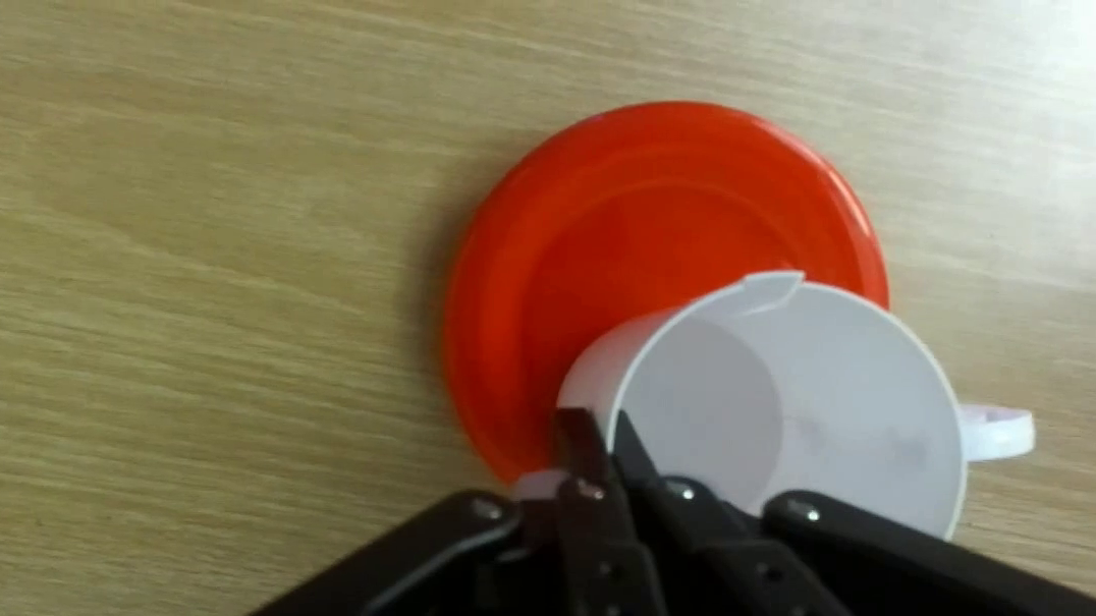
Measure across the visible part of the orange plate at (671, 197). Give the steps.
Actual span ≈ 12.9 cm
Opposite edges: (444, 351), (832, 168)
Span in the image = √((832 - 444)² + (351 - 168)²) = 429 px
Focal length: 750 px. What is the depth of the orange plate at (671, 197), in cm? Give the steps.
Depth = focal length · actual span / span in the image = 750 · 12.9 / 429 = 22.6 cm
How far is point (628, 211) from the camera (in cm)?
22.7
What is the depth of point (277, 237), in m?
0.224
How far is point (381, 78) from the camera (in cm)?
22.6
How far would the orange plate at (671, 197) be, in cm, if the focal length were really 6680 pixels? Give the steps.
Depth = focal length · actual span / span in the image = 6680 · 12.9 / 429 = 200.9 cm
